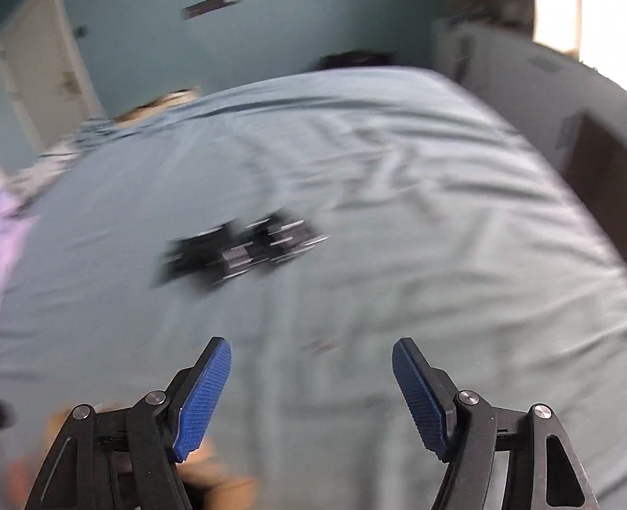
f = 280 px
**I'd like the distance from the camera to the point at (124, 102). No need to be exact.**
146 centimeters

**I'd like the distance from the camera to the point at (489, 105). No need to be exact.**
104 centimeters

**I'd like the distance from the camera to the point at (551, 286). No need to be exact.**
23 centimeters

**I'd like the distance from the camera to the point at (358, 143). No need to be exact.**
45 centimeters

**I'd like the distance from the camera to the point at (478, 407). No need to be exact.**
6 centimeters

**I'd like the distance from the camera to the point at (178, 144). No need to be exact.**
58 centimeters

